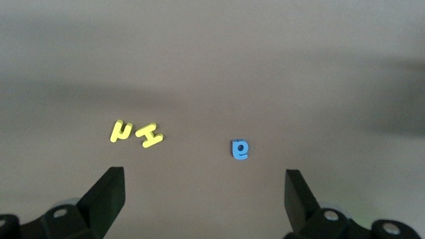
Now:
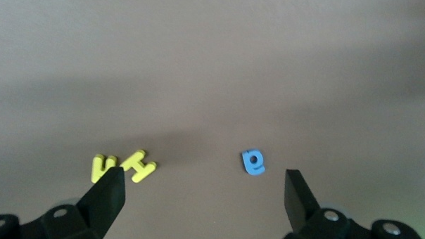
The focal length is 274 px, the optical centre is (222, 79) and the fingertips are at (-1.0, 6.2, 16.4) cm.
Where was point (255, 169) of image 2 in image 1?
[240, 155]
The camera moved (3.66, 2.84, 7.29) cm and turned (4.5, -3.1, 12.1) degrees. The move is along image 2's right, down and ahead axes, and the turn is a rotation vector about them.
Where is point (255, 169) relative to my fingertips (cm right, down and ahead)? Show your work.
In image 1: (240, 155)
Lens distortion: small
Without the rotation = (240, 155) rotated by (-4.5, 3.1, -12.1) degrees = (274, 172)
Parallax in x = 274 - 255 = 19 px
Pixels from centre = 274 - 222 = 52 px
Depth = (focal length · move right - pixels from centre · move ahead) / parallax = (274 · 3.66 - 52 · 7.29) / 19 = (1002.84 - 379.08) / 19 = 623.76 / 19 = 32.8 cm
Right of the camera = (x - centre x) · depth / focal length = (255 - 222) · 32.8 / 274 = 4.0 cm
Down from the camera = (y - centre y) · depth / focal length = (169 - 79) · 32.8 / 274 = 10.8 cm
From the fingertips = (right, down, depth) - fingertips = (4.0, 10.8, 32.8) - (-1.0, 6.2, 16.4) = (5.0, 4.6, 16.4) cm
Between the fingers? no
